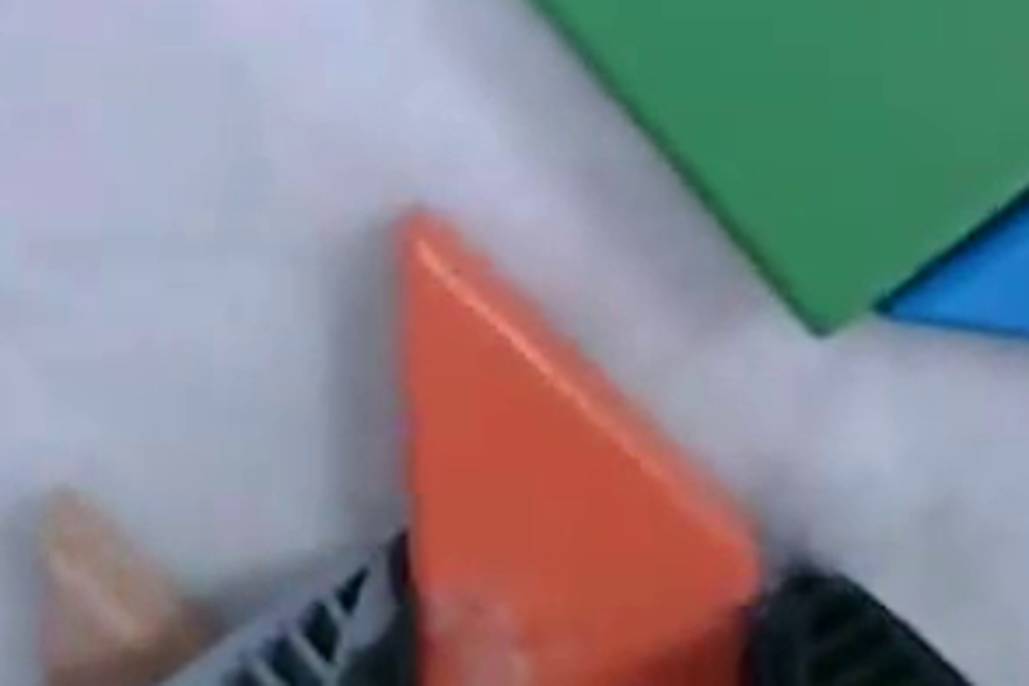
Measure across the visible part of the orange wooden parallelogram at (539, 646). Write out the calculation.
Physical size ~ 2.3 cm
Edge pixels: (424, 652), (739, 637)
Size in the image = sqrt((739 - 424)**2 + (652 - 637)**2) = 315 px
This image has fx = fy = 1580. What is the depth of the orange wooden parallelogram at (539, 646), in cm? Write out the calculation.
Depth = focal length * physical size / size in the image = 1580 * 2.3 / 315 = 11.5 cm
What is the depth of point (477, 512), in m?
0.110
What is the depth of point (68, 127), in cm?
10.9
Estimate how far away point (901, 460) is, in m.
0.119
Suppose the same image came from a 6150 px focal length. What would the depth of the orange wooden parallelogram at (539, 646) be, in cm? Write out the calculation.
Depth = focal length * physical size / size in the image = 6150 * 2.3 / 315 = 44.9 cm
